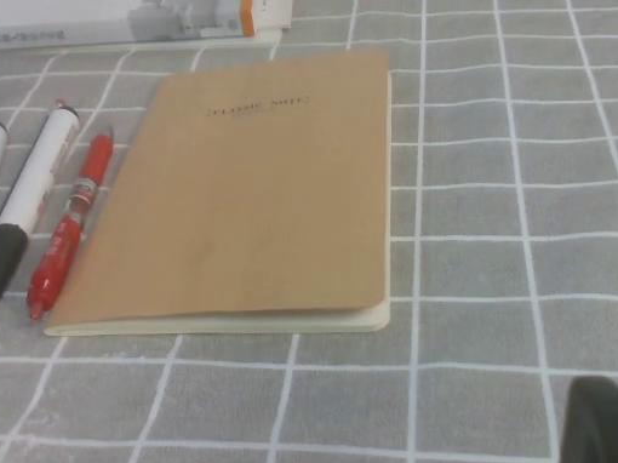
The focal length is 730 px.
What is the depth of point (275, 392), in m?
0.27
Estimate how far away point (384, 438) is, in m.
0.25
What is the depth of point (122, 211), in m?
0.34
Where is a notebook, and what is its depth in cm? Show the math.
Position in the image: (255, 195)
Edges: (109, 194), (389, 190)
Size in the image = sqrt((389 - 109)**2 + (194 - 190)**2) = 280 px
Actual size ~ 13.7 cm
Distance from the camera = focal length * actual size / size in the image = 730 * 13.7 / 280 = 35.7 cm
